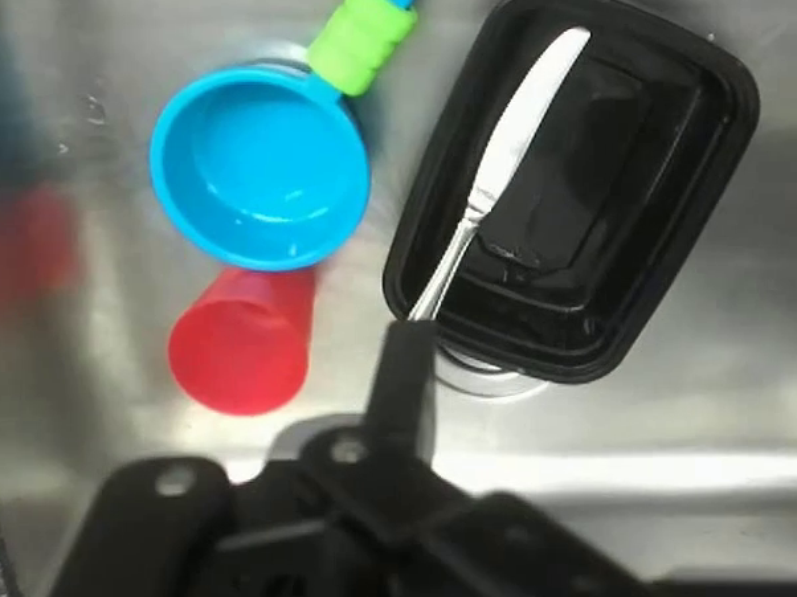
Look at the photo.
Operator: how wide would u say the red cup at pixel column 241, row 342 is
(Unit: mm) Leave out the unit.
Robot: 79
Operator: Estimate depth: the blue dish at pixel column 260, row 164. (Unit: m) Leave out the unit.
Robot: 0.560
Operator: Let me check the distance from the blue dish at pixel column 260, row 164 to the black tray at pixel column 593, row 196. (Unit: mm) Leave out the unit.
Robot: 195
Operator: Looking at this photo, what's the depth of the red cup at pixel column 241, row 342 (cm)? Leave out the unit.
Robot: 55.4
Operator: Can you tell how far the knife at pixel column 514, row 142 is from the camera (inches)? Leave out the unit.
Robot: 21.7
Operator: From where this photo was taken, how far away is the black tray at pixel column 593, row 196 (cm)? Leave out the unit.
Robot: 57.8
